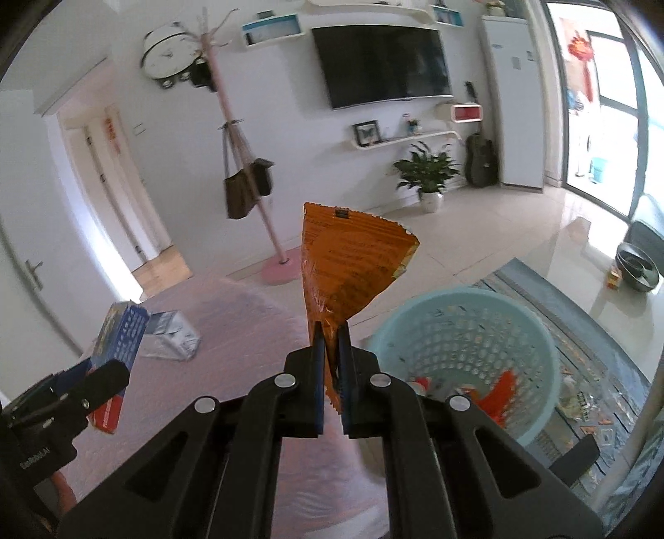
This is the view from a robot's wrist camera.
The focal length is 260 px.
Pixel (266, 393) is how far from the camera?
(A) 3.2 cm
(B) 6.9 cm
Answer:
(B)
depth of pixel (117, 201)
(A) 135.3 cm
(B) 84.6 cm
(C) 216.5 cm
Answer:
(C)
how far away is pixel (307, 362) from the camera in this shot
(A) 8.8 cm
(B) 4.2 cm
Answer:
(A)
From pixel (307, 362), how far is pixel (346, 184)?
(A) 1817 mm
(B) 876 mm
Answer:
(A)
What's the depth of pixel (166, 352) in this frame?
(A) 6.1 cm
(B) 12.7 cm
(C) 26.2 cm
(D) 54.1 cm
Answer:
(C)
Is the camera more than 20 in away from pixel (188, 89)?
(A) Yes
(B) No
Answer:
(A)
